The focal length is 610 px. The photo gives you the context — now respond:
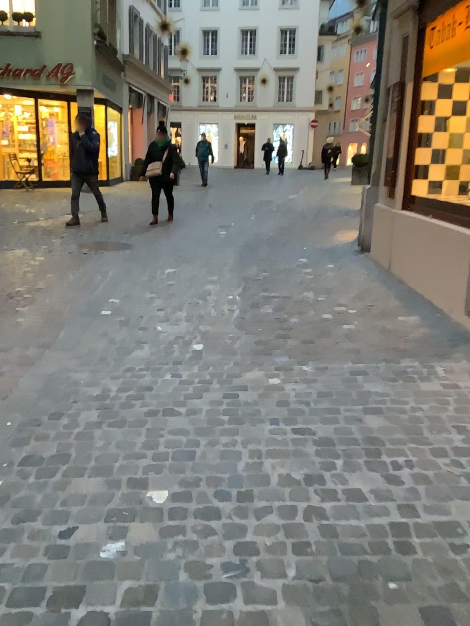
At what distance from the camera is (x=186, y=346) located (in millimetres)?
3909

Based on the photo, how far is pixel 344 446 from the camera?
2.63 metres

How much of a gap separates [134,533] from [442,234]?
3481 millimetres

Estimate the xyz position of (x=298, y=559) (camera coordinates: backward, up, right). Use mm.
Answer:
(-1939, -775, 200)

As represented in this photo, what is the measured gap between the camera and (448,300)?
4.58 metres

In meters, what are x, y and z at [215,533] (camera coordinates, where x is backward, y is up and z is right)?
(-2.07, -0.74, -0.07)

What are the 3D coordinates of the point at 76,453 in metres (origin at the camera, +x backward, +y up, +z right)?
(-2.59, -0.59, -0.67)

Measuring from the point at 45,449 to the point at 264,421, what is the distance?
99cm

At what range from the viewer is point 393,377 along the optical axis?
338cm

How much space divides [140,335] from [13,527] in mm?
2102

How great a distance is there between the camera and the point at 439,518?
214 centimetres

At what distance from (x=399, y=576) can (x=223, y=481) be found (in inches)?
29.7

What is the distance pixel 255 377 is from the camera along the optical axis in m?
3.40

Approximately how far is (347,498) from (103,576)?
2.99 feet

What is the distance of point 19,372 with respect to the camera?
11.3 feet

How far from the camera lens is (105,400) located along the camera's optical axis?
10.2ft

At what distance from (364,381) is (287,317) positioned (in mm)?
1261

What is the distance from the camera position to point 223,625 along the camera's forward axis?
5.54 feet
